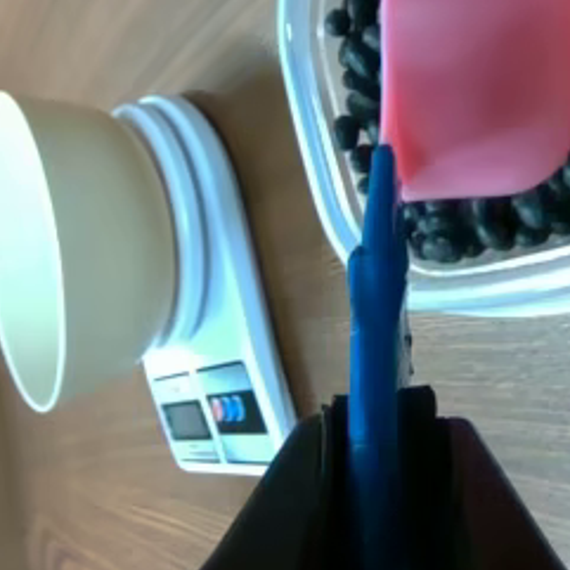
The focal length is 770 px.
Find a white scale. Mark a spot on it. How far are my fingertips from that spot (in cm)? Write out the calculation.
Where the fingertips would meet: pixel (387, 455), depth: about 9.5 cm
White scale: pixel (211, 363), depth: about 41.4 cm
Ahead = object depth - fingertip depth = 41.4 - 9.5 = 31.9 cm
Right of the fingertips: about -9.6 cm
Down from the fingertips: about 6.7 cm
Total distance = sqrt(ahead^2 + right^2 + down^2) = sqrt(31.9^2 + (-9.6)^2 + 6.7^2) = 34.0 cm
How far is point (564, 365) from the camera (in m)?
0.251
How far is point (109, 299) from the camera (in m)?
0.353
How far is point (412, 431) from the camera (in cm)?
8.2
